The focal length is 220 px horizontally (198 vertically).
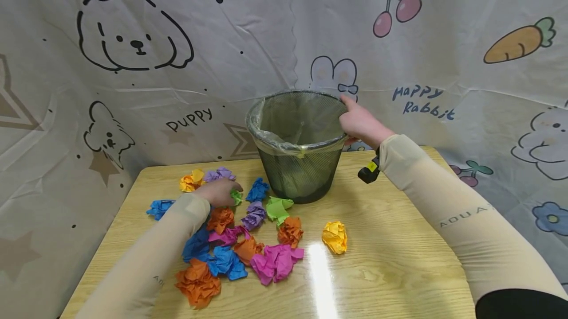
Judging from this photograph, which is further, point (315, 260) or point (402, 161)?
point (315, 260)

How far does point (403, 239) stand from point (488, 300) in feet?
0.98

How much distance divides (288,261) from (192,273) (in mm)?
202

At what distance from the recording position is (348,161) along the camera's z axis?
716 millimetres

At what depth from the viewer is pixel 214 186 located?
0.50 metres

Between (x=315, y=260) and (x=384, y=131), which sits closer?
(x=384, y=131)

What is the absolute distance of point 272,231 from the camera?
568 millimetres

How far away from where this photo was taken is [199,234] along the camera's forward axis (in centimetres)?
51.3

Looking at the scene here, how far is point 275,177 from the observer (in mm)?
539

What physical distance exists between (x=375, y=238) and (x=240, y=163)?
47.1cm

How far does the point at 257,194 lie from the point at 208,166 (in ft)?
0.60

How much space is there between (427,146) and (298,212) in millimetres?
518

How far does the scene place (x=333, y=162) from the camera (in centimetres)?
56.2

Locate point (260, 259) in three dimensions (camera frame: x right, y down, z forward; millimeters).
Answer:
(-62, 238, 473)

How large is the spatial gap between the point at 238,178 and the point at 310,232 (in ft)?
0.96

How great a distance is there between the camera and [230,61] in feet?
1.66

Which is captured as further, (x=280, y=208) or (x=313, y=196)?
(x=313, y=196)

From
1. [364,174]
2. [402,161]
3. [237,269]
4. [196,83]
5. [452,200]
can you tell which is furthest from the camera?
[196,83]

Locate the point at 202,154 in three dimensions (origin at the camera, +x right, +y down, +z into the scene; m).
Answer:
(-0.287, -0.018, 0.734)

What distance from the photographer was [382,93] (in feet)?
1.95

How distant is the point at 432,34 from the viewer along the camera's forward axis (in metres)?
0.50

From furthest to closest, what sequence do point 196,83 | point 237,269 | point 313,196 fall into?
point 313,196
point 196,83
point 237,269

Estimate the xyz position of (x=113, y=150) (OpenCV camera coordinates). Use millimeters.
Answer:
(-545, -31, 683)
